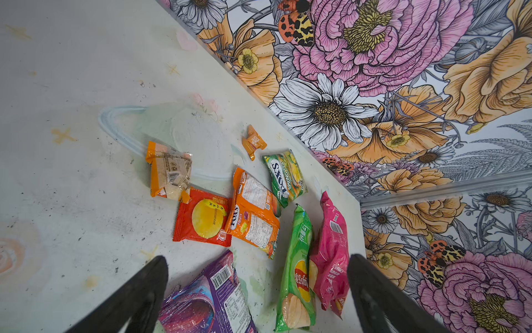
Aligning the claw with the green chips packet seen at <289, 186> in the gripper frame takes 8.4 cm to the right and 19.4 cm down.
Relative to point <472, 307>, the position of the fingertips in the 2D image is higher.
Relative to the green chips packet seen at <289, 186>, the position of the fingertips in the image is lower.
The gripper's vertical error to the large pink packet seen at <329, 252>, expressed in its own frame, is 28.6 cm down.
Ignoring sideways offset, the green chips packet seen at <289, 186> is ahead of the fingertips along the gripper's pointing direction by 35.5 cm.
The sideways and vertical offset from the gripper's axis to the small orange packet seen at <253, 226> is 0.8 cm to the left and 18.4 cm down.
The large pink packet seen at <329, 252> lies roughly 40.6 cm from the fingertips.
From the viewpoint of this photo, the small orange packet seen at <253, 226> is 36.7 cm away.
